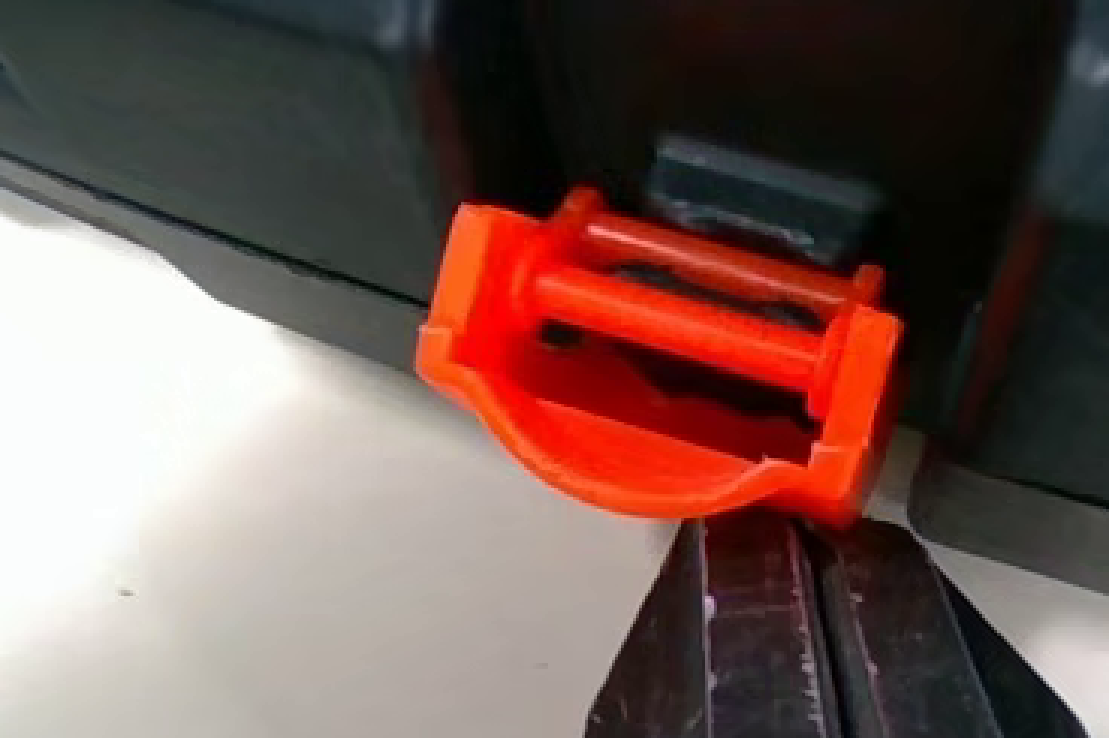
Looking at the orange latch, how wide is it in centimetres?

Around 1.7 cm.

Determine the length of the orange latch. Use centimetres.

Around 2.6 cm.

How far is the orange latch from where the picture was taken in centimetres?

Around 7.5 cm.

